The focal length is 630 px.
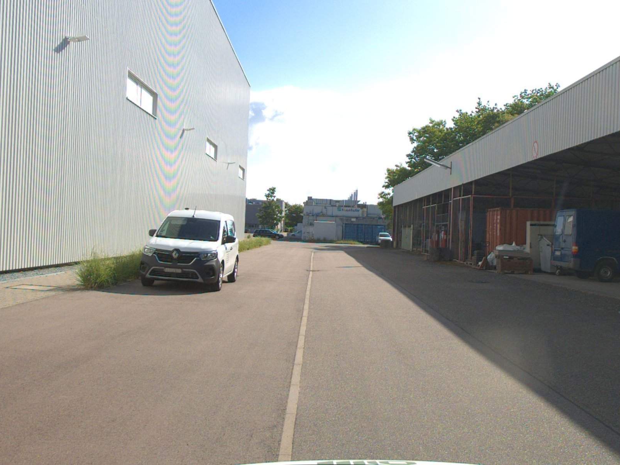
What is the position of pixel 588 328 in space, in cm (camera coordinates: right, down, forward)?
(448, 147, 991)

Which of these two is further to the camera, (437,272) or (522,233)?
(522,233)

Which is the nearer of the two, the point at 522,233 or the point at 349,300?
the point at 349,300

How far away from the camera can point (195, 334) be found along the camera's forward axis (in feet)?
28.6

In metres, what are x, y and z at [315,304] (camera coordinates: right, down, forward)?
(0.11, 1.45, 13.17)

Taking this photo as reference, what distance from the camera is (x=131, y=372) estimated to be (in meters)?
6.56

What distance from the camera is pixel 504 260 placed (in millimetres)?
23519

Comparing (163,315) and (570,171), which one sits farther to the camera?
(570,171)

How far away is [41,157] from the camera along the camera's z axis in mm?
15920

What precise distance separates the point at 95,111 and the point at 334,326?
41.5ft

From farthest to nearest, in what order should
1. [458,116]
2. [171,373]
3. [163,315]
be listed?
1. [458,116]
2. [163,315]
3. [171,373]

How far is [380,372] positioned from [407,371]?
1.00ft

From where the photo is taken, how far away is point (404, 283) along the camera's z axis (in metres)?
18.1

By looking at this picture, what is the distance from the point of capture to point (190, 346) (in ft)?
26.5

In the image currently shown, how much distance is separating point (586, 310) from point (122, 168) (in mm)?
16237

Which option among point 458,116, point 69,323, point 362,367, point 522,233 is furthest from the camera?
point 458,116

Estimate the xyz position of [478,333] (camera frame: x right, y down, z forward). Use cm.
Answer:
(256, 145, 941)

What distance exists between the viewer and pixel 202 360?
23.7 feet

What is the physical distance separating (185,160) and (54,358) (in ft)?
87.3

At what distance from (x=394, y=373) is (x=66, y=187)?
1349 centimetres

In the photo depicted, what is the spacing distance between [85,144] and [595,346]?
15383 millimetres

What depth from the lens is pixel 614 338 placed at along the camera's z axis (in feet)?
29.5

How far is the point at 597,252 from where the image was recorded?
20012mm
